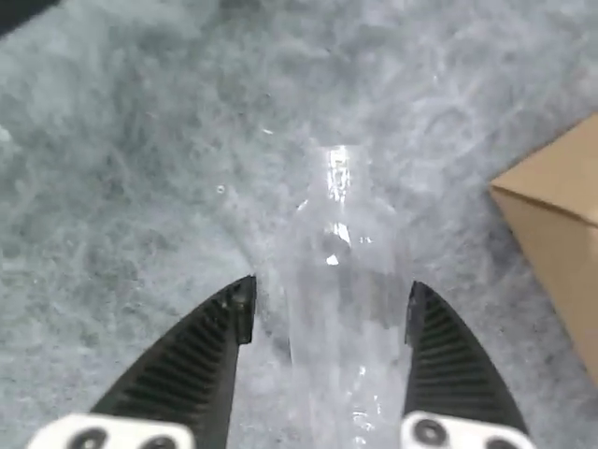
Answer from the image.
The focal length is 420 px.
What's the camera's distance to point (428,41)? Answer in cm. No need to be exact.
Around 14 centimeters

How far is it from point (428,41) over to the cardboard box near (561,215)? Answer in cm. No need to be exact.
Around 7 centimeters

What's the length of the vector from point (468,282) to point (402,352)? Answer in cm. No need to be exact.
Around 4 centimeters

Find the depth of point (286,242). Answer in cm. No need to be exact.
Around 15 centimeters

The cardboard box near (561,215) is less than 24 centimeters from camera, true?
Yes

